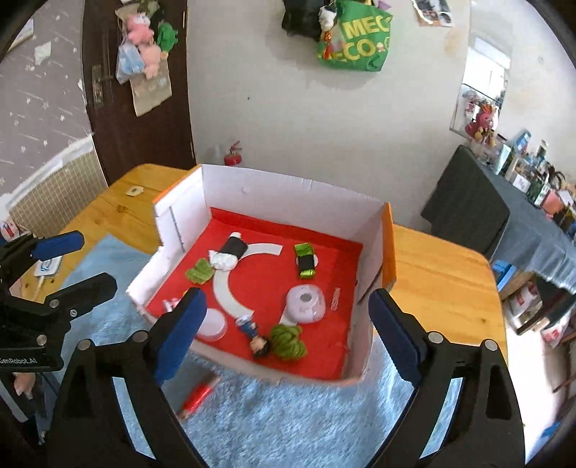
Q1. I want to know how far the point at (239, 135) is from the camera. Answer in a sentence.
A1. The distance between the lens and the point at (239, 135) is 118.1 cm.

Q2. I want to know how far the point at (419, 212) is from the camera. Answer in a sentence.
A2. The distance between the lens and the point at (419, 212) is 111.8 cm.

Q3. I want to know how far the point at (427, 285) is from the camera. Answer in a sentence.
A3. The distance between the lens and the point at (427, 285) is 29.5 cm.

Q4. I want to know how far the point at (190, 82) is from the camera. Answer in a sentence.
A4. The distance between the lens and the point at (190, 82) is 100.6 cm.

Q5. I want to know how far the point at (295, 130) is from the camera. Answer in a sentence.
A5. The distance between the lens and the point at (295, 130) is 106.1 cm.

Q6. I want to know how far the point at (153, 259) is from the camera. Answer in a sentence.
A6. The distance between the lens and the point at (153, 259) is 22.7 cm.

